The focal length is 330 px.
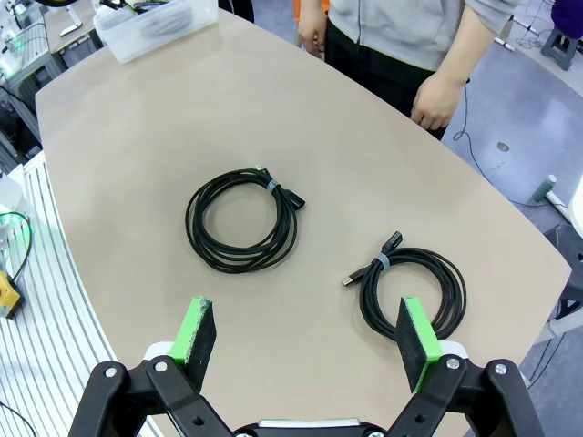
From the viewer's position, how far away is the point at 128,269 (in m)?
0.425

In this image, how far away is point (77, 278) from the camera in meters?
0.575

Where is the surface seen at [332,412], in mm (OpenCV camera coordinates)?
(44, 212, 330)

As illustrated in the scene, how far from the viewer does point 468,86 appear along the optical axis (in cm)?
193.2

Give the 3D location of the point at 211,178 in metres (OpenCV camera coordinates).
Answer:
(-0.126, -0.073, 0.493)

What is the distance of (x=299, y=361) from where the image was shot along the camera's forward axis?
36.1cm

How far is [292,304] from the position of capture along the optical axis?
0.395 m

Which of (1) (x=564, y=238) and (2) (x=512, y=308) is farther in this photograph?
(1) (x=564, y=238)

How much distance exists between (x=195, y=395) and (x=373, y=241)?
0.379 m

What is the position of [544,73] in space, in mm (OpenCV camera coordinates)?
(2255, -1377, 2082)

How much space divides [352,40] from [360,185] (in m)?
0.400

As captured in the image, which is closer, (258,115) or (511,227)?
(511,227)

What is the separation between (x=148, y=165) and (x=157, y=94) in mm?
202

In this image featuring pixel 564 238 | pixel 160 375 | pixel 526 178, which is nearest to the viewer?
pixel 160 375

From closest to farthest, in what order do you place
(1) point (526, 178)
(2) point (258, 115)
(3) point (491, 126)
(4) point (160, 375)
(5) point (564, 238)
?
(4) point (160, 375), (2) point (258, 115), (5) point (564, 238), (1) point (526, 178), (3) point (491, 126)

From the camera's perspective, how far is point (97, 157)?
21.17 inches

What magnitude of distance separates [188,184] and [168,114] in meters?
0.190

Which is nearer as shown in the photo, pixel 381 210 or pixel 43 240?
pixel 381 210

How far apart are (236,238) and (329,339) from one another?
0.594 feet

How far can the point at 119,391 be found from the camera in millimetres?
77

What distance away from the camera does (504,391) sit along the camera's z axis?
0.071 metres

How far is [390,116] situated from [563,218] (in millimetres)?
1609

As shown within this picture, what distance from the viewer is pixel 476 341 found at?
0.356 meters
